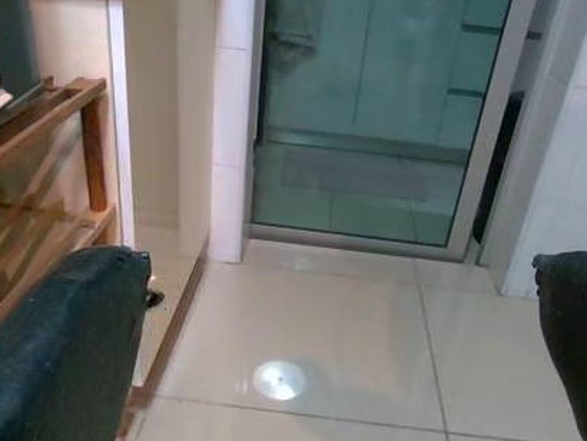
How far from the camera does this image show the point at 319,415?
1.033 m

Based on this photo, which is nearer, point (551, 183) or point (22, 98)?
point (22, 98)

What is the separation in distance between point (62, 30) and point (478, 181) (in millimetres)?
1010

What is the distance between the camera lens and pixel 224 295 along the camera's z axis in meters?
1.333

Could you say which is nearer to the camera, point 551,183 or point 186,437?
point 186,437

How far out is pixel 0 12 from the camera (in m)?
0.520

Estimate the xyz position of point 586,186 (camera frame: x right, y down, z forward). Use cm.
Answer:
(62.2, -7.2, 122.3)

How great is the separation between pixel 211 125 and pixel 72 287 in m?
1.153

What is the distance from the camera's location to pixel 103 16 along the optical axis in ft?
2.261

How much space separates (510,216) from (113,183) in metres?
0.936

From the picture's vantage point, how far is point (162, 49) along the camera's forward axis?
0.844 meters

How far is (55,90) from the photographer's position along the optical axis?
69.7cm

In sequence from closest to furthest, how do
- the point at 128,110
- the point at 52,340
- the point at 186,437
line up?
the point at 52,340
the point at 128,110
the point at 186,437

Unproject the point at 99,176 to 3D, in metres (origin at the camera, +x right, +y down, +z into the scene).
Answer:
(-0.257, -0.058, 0.770)

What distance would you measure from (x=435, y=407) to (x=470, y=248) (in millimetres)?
531

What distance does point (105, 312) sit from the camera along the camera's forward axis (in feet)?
0.258

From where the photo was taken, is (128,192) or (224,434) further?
(224,434)

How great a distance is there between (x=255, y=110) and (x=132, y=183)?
0.559 m

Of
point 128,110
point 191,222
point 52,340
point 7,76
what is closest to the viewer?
point 52,340

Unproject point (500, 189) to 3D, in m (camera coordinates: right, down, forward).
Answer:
(0.501, -0.075, 1.401)

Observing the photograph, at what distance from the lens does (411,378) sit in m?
1.132

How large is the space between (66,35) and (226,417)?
0.667 m

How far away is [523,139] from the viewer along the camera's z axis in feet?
4.294
